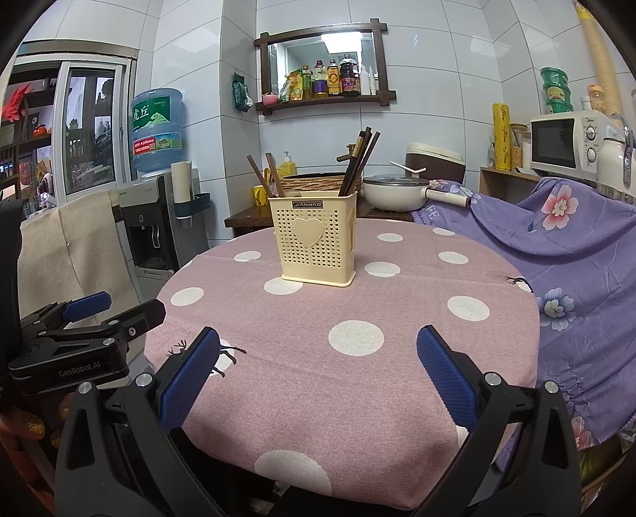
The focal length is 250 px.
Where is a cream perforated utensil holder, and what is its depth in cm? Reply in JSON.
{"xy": [314, 225], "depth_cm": 39.7}
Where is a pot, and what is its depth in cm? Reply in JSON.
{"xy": [385, 193], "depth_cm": 88.6}
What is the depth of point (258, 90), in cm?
119.3
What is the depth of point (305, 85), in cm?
108.7
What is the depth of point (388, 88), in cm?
107.3
